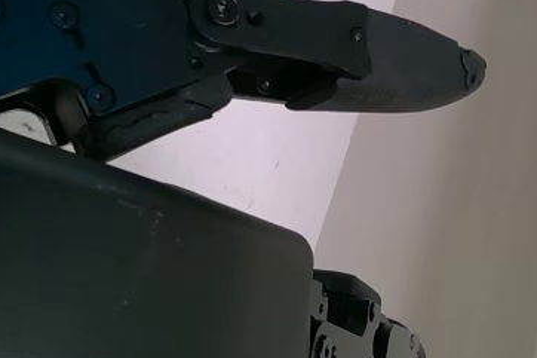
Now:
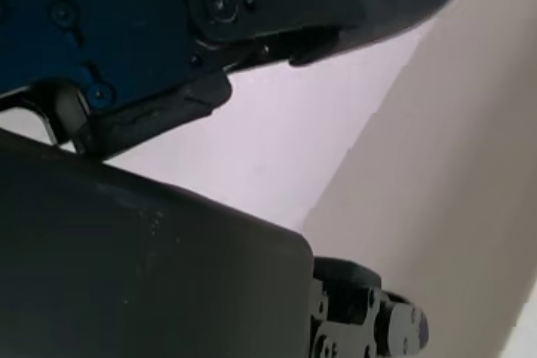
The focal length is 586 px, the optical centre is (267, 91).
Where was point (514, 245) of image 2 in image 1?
[536, 158]
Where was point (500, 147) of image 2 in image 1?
[498, 67]
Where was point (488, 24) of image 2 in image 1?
out of view
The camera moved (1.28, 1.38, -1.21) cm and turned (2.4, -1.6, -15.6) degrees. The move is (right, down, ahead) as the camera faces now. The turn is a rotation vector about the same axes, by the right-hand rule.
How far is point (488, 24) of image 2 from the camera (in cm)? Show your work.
Match in image 1: out of view, so can't triangulate
Estimated depth ≈ 107.0 cm
